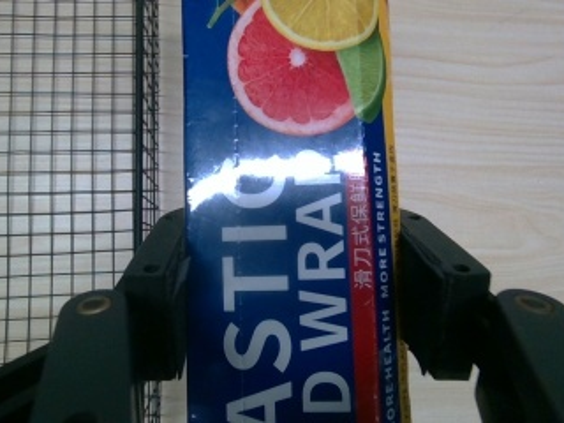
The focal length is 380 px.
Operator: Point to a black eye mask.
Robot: The camera can't see the black eye mask from here.
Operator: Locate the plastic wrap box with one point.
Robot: (284, 221)
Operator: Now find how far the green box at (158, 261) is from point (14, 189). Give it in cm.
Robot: I can't find the green box in this picture.
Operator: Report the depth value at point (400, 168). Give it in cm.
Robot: That's 27 cm.
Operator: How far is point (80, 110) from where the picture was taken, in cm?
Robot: Its depth is about 24 cm.
